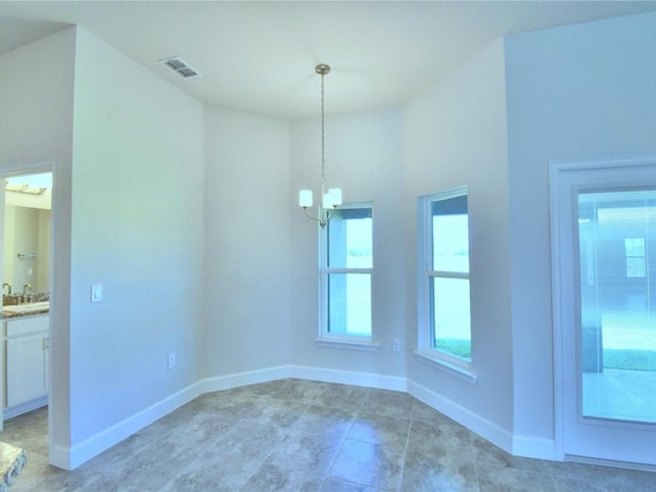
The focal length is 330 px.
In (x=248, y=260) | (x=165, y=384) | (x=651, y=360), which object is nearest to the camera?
(x=651, y=360)

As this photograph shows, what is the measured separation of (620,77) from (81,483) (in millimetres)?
4468

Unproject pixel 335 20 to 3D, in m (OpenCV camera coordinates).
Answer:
(0.05, -1.54, 2.27)

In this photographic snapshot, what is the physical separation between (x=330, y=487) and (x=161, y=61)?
3.42 m

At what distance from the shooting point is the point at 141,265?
2.83 meters

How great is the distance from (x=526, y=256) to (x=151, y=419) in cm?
334

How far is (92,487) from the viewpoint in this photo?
6.83ft

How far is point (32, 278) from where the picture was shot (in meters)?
3.93

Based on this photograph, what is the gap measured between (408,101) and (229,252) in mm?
2509

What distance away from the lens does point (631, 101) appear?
2.24m

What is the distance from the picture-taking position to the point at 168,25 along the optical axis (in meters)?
2.33

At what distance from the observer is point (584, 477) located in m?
2.15

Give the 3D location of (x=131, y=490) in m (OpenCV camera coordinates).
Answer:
(-1.22, 1.51, 2.06)

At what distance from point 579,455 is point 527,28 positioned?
10.0 ft

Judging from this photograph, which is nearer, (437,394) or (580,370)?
(580,370)

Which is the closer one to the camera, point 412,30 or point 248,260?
point 412,30

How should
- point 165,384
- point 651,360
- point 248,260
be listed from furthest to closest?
point 248,260
point 165,384
point 651,360

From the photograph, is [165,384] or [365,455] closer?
[365,455]

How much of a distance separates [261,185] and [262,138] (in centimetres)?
55

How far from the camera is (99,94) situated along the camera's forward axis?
2.50 m

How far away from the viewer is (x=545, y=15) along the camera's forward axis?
2249 mm

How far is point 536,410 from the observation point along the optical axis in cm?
237

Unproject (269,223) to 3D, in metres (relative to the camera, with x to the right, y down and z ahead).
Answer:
(-0.68, -0.26, 3.87)
